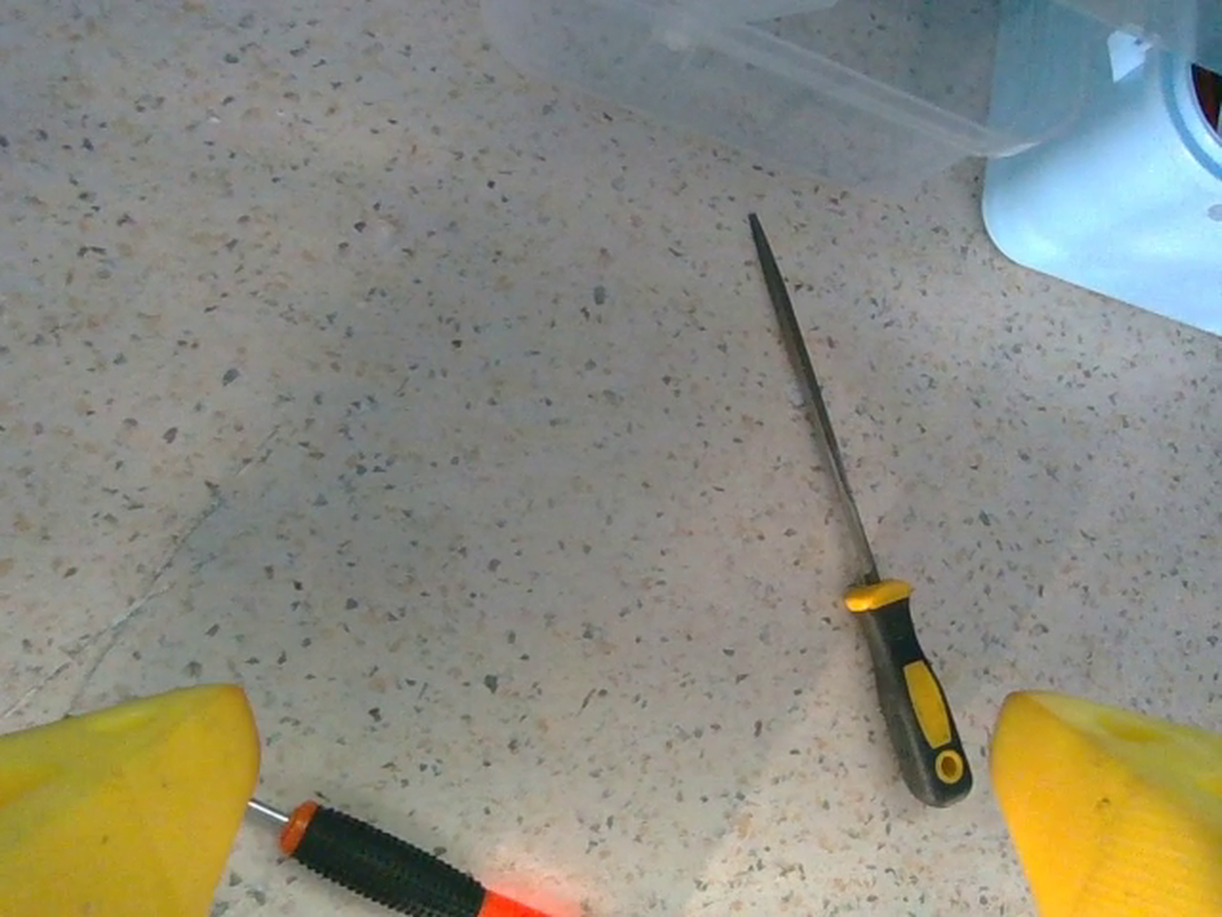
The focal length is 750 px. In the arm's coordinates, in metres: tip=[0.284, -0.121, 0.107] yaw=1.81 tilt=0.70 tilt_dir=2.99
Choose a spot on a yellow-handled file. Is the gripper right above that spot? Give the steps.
Yellow-handled file: pixel (913, 698)
Going straight down, the gripper lands at: (504, 655)
Gap right in the picture: about 0.106 m
Gap up in the picture: about -0.012 m
Picture right, in the arm's axes = (cos(yaw), sin(yaw)) = (cos(1.81), sin(1.81)) = (-0.237, 0.972)
Picture up, in the arm's axes = (-sin(yaw), cos(yaw)) = (-0.972, -0.237)
Move = gap right * picture right + gap up * picture up = 0.106 * (-0.237, 0.972) + (-0.012) * (-0.972, -0.237) = (-0.013, 0.106) m
Target = tip + move = (0.284, -0.121) + (-0.013, 0.106) = (0.271, -0.015) m
Length of the move = sqrt((-0.013)^2 + 0.106^2) = 0.107 m
Lined up (within 0.02 m)? 0.107 >= 0.02, so no
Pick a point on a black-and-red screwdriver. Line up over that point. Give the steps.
Black-and-red screwdriver: pixel (382, 870)
Going straight down, the gripper lands at: (504, 655)
Gap right in the picture: about -0.027 m
Gap up in the picture: about -0.044 m
Picture right, in the arm's axes = (cos(yaw), sin(yaw)) = (cos(1.81), sin(1.81)) = (-0.237, 0.972)
Picture up, in the arm's axes = (-sin(yaw), cos(yaw)) = (-0.972, -0.237)
Move = gap right * picture right + gap up * picture up = -0.027 * (-0.237, 0.972) + (-0.044) * (-0.972, -0.237) = (0.049, -0.016) m
Target = tip + move = (0.284, -0.121) + (0.049, -0.016) = (0.333, -0.137) m
Length of the move = sqrt(0.049^2 + (-0.016)^2) = 0.052 m
Lined up to begin with (within 0.02 m)? 0.052 >= 0.02, so no
